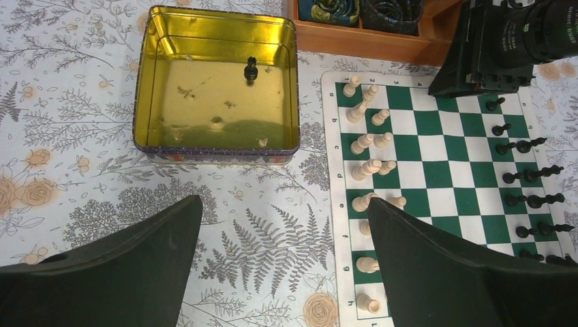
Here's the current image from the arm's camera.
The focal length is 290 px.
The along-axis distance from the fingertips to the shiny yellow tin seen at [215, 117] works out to eight inches.
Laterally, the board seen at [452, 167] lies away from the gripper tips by nine inches right.
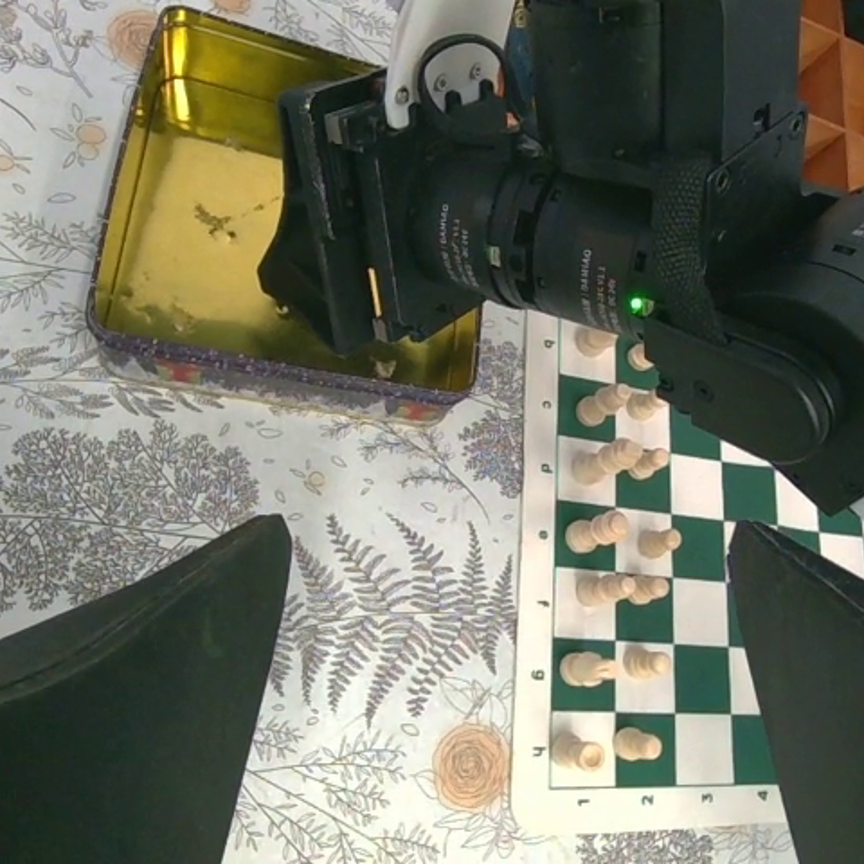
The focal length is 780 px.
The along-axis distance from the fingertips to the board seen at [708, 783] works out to two inches.
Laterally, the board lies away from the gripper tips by four inches right.
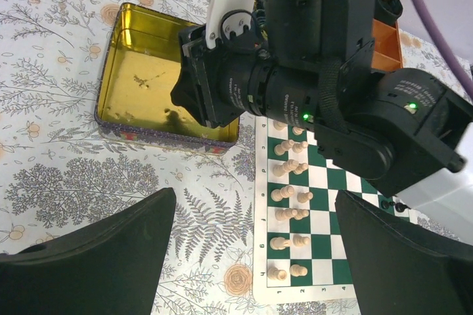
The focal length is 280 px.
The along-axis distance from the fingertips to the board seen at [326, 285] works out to two inches.
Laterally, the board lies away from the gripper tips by four inches right.
